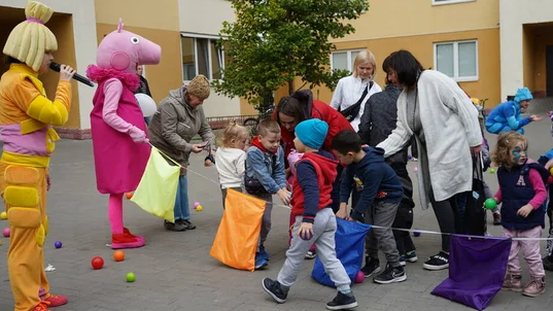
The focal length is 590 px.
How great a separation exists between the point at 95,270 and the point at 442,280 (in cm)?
315

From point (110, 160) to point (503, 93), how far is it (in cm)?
2043

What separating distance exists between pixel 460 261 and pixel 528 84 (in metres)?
21.6

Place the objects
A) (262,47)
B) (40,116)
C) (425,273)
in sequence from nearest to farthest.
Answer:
(40,116) < (425,273) < (262,47)

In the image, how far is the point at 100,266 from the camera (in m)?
5.56

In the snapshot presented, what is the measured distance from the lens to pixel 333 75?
16038 mm

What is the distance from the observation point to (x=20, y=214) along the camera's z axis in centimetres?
418

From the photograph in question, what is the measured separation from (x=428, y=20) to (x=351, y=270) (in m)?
22.1

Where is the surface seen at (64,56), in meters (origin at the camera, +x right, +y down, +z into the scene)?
(-6.28, -2.94, 17.49)

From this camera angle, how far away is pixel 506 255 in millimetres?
4310

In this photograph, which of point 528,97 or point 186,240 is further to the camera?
point 528,97

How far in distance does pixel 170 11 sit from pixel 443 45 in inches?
460

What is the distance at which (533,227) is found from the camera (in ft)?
14.9

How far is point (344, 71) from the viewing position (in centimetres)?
1619

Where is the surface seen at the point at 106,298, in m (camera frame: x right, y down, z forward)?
(-1.37, 1.15, 4.75)

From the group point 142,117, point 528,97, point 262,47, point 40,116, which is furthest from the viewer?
point 262,47

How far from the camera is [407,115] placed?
5.35 metres

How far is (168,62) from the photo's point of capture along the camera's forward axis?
20.9 meters

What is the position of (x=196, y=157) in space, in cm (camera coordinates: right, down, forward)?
(-201, 4, 1480)

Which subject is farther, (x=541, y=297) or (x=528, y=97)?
(x=528, y=97)

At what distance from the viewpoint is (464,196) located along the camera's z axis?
5.31 meters

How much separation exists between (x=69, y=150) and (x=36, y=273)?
11.6 metres

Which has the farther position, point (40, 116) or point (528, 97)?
point (528, 97)
